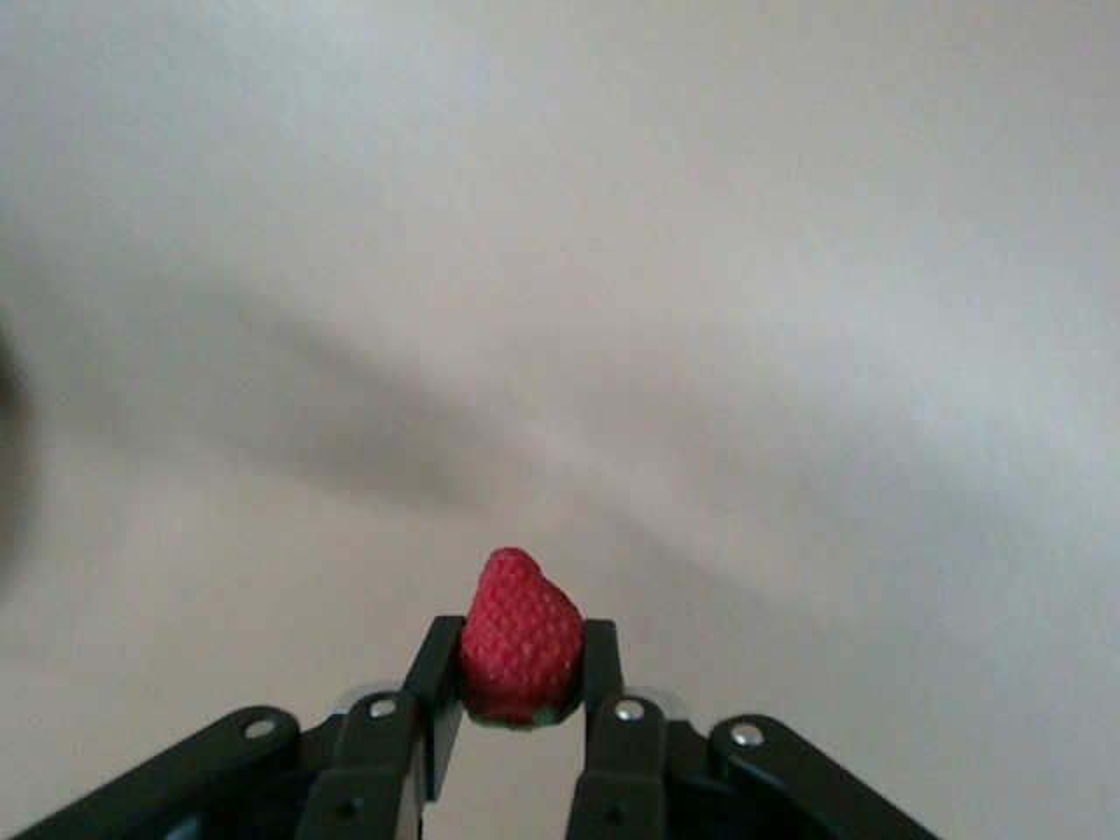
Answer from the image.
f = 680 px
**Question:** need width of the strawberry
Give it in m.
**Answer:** The strawberry is roughly 0.026 meters across.

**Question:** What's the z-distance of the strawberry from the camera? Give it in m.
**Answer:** The distance from the camera to the strawberry is 0.140 meters.

